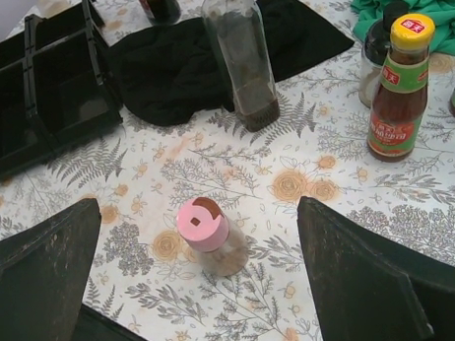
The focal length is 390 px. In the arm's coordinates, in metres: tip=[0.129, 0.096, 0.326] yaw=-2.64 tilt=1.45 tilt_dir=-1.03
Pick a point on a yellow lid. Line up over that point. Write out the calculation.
Yellow lid: at (412, 29)
Going straight down, the gripper lands at: (290, 330)
Gap right in the image: about 0.145 m
Gap up in the image: about 0.199 m
Image right, in the arm's axes = (cos(yaw), sin(yaw)) = (cos(-2.64), sin(-2.64)) = (-0.877, -0.481)
Image up, in the arm's axes = (-sin(yaw), cos(yaw)) = (0.481, -0.877)
Move = gap right * image right + gap up * image up = 0.145 * (-0.877, -0.481) + 0.199 * (0.481, -0.877) = (-0.031, -0.244) m
Goal = tip + move = (0.129, 0.096) + (-0.031, -0.244) = (0.098, -0.148) m
Length of the move = sqrt((-0.031)^2 + (-0.244)^2) = 0.246 m
Lined up already (within 0.02 m)? 0.246 >= 0.02, so no
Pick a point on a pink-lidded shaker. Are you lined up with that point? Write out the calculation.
Pink-lidded shaker: at (217, 240)
Going straight down, the gripper lands at: (290, 330)
Gap right in the image: about -0.052 m
Gap up in the image: about 0.071 m
Image right, in the arm's axes = (cos(yaw), sin(yaw)) = (cos(-2.64), sin(-2.64)) = (-0.877, -0.481)
Image up, in the arm's axes = (-sin(yaw), cos(yaw)) = (0.481, -0.877)
Move = gap right * image right + gap up * image up = -0.052 * (-0.877, -0.481) + 0.071 * (0.481, -0.877) = (0.080, -0.037) m
Goal = tip + move = (0.129, 0.096) + (0.080, -0.037) = (0.209, 0.059) m
Length of the move = sqrt(0.080^2 + (-0.037)^2) = 0.088 m
Lined up (within 0.02 m)? 0.088 >= 0.02, so no
